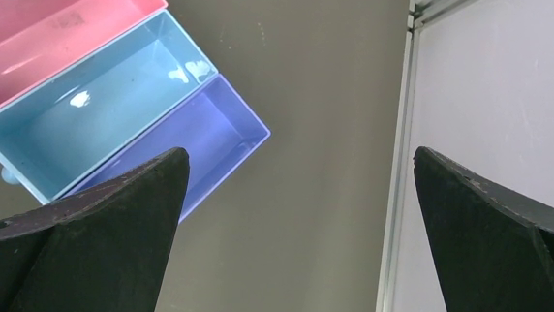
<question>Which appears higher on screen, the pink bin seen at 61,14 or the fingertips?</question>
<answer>In the image, the pink bin seen at 61,14 appears higher than the fingertips.</answer>
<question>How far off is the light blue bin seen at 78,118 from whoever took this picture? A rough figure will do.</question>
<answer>From the viewpoint of this photo, the light blue bin seen at 78,118 is 35cm away.</answer>
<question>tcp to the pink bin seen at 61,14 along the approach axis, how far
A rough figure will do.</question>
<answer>To be level with the pink bin seen at 61,14, the gripper must still advance 22cm.</answer>
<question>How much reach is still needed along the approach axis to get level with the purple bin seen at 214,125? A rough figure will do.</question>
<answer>The remaining forward travel before the fingers are even with the purple bin seen at 214,125 is 16cm.</answer>
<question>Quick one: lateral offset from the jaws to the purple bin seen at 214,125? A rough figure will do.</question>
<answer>Centering the tool tip on the purple bin seen at 214,125 calls for a sideways translation of 10cm left.</answer>
